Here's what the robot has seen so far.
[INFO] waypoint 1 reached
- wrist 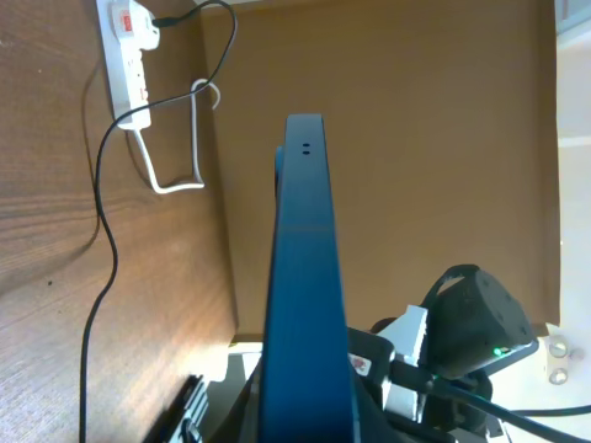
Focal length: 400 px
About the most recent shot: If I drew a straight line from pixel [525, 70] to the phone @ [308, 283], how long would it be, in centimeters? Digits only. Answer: 98
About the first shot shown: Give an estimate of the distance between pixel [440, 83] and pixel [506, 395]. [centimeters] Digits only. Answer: 256
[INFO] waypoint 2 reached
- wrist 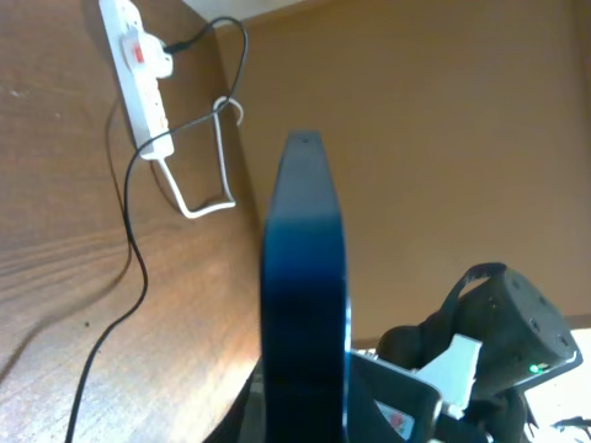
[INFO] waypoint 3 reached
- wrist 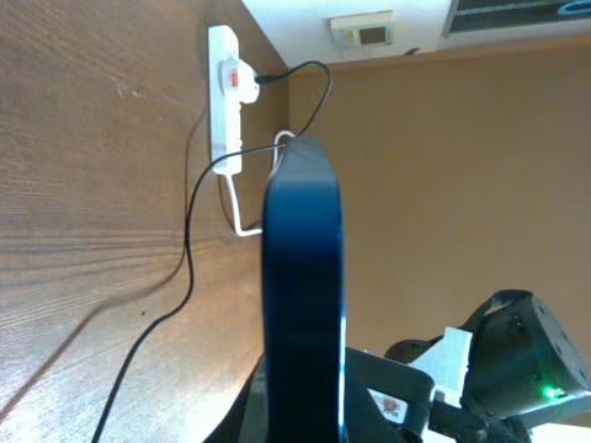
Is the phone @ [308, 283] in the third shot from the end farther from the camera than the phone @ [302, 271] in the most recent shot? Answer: Yes
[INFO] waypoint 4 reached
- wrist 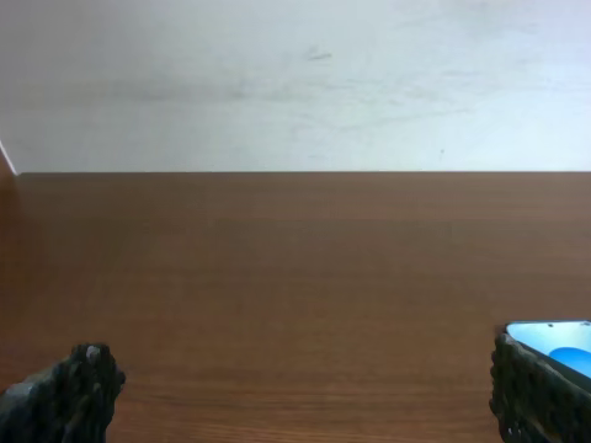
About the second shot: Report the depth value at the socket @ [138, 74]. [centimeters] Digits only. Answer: 51
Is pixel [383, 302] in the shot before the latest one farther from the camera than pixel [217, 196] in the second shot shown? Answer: Yes
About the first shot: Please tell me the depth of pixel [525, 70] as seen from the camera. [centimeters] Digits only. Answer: 85
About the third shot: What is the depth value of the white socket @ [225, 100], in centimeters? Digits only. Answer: 56
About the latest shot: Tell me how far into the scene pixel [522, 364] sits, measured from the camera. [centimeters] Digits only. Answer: 8
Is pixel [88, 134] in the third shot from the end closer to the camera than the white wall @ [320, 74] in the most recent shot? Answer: Yes
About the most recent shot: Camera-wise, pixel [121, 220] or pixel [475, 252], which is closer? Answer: pixel [475, 252]
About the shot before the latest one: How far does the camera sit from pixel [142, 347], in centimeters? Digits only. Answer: 40
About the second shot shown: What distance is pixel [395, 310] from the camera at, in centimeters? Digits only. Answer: 93
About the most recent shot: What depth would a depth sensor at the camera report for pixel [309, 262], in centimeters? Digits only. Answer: 42
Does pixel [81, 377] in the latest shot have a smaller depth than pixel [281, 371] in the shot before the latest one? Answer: No
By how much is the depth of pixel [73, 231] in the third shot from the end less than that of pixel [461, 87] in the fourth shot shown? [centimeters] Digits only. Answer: 15
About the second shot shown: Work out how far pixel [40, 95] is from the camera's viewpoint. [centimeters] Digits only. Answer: 38
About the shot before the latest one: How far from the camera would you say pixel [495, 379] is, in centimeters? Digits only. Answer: 21
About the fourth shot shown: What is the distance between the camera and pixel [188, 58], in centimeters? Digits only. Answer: 56
